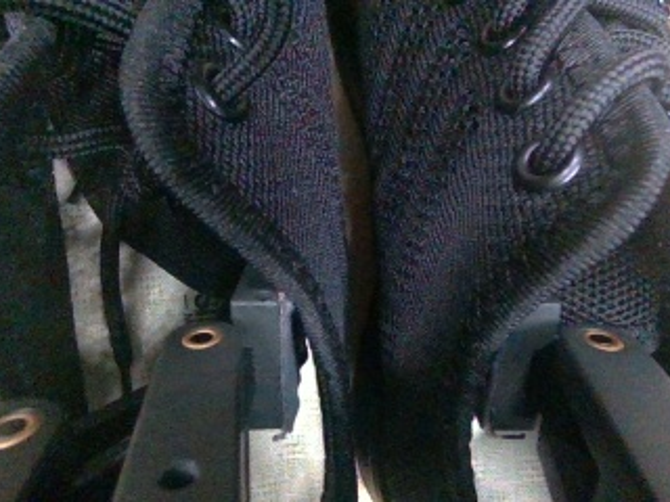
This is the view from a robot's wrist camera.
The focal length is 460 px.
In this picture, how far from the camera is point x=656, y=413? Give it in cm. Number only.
5.7
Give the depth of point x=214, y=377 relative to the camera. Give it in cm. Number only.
6.4
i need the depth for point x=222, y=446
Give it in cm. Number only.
5.3
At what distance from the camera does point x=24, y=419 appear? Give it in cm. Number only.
5.8
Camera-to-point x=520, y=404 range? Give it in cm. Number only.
7.8
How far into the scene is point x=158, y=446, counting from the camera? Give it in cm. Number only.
5.2
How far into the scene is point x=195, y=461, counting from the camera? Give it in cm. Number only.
5.1
